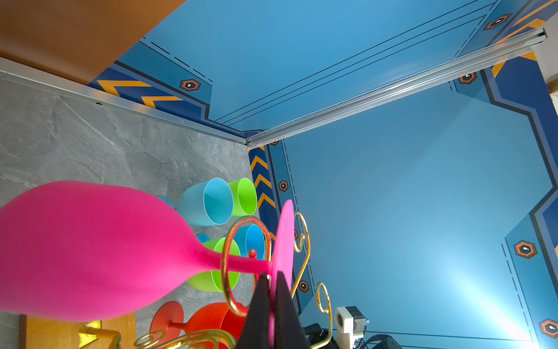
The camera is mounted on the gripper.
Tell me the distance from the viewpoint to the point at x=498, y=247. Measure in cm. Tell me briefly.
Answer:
It's 57.2 centimetres away.
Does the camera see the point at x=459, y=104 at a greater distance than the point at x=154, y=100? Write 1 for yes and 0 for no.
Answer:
1
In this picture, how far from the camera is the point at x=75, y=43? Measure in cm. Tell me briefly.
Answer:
About 29.7 centimetres.
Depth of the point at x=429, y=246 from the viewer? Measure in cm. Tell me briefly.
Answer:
63.8 centimetres.
